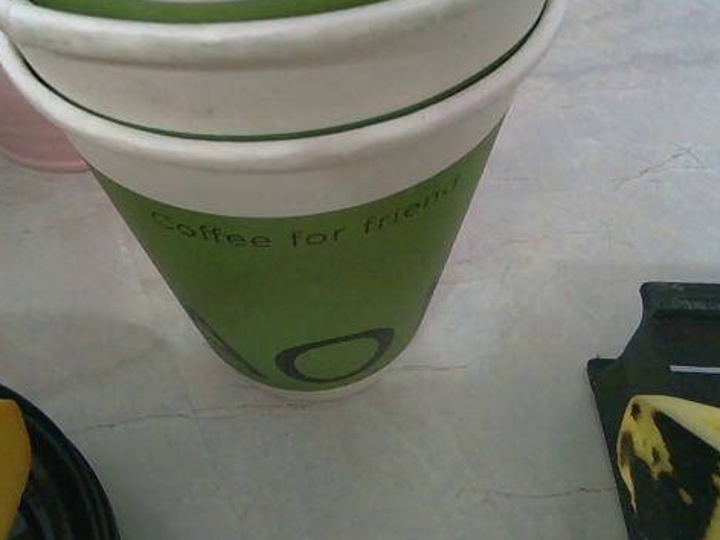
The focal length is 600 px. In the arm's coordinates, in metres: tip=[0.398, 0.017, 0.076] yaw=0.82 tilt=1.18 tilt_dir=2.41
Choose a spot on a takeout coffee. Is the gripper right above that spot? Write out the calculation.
Takeout coffee: pixel (305, 270)
Spot straight below the gripper: (332, 531)
Gap right in the picture ≈ -0.002 m
Gap up in the picture ≈ 0.020 m
Picture right, in the arm's axes = (cos(yaw), sin(yaw)) = (cos(0.82), sin(0.82)) = (0.682, 0.731)
Picture up, in the arm's axes = (-sin(yaw), cos(yaw)) = (-0.731, 0.682)
Move = gap right × picture right + gap up × picture up = -0.002 × (0.682, 0.731) + 0.020 × (-0.731, 0.682) = (-0.016, 0.012) m
Target = tip + move = (0.398, 0.017) + (-0.016, 0.012) = (0.382, 0.029) m
Length of the move = √((-0.016)² + 0.012²) = 0.02000 m
Lined up (within 0.02 m)? 0.02000 ≥ 0.02, so no
